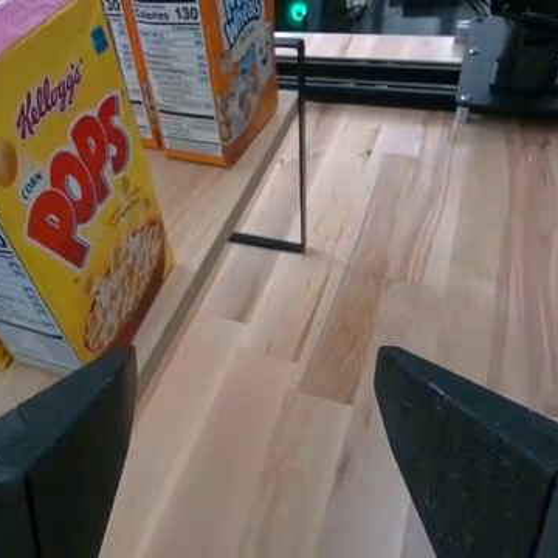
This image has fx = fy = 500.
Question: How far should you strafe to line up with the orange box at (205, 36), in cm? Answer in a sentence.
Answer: The horizontal offset in the image from the tool tip to the orange box at (205, 36) is 1.6 cm to the left.

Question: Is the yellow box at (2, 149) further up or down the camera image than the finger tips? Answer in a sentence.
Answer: The yellow box at (2, 149) is further up in the camera image.

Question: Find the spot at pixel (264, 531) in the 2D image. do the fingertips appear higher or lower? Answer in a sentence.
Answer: The fingertips are higher in the 2D image.

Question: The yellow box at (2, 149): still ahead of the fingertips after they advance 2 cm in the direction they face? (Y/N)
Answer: Y

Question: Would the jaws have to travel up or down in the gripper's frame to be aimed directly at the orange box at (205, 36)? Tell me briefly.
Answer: You'd move up.

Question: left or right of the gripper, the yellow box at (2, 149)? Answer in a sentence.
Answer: To reach the yellow box at (2, 149), the hand has to go left.

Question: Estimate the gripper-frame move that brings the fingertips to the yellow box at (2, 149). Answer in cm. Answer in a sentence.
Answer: It's 6.5 cm to the left, 4.4 cm up and 3.5 cm forward in the gripper's frame.

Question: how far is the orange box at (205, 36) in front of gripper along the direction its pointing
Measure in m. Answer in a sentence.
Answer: In the pointing direction, the distance still to close between the jaws and the orange box at (205, 36) is 0.153 m.

